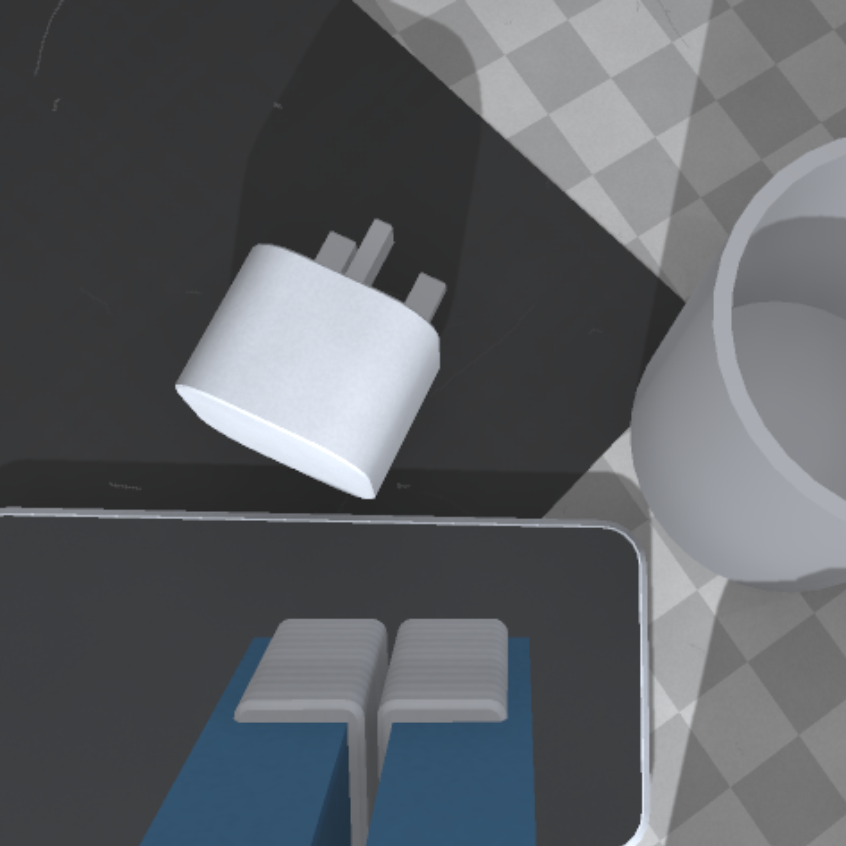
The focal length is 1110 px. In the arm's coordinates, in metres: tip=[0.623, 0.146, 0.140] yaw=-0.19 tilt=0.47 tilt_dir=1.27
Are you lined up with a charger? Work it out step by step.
Charger: pixel (319, 360)
Spot straight below the gripper: (423, 711)
Gap right in the image ≈ -0.021 m
Gap up in the image ≈ 0.064 m
Image right, in the arm's axes = (cos(yaw), sin(yaw)) = (cos(-0.19), sin(-0.19)) = (0.982, -0.189)
Image up, in the arm's axes = (-sin(yaw), cos(yaw)) = (0.189, 0.982)
Move = gap right * image right + gap up * image up = -0.021 * (0.982, -0.189) + 0.064 * (0.189, 0.982) = (-0.009, 0.067) m
Target = tip + move = (0.623, 0.146) + (-0.009, 0.067) = (0.614, 0.213) m
Distance to move = sqrt((-0.009)^2 + 0.067^2) = 0.068 m
Lined up (within 0.02 m)? 0.068 >= 0.02, so no
